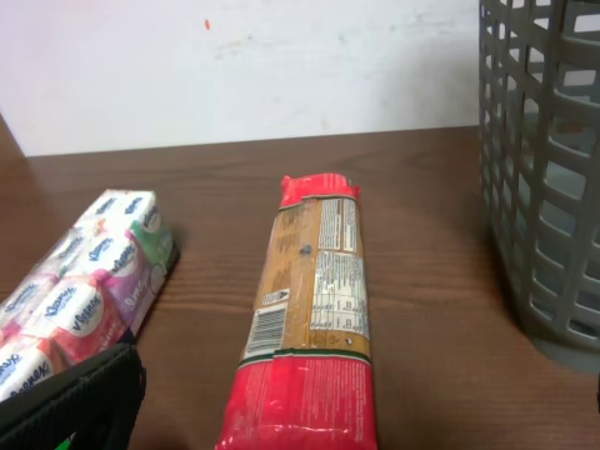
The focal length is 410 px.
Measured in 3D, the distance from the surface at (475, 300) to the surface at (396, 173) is 226 mm.
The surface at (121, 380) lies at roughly 92 mm from the camera.
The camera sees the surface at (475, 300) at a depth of 315 mm.
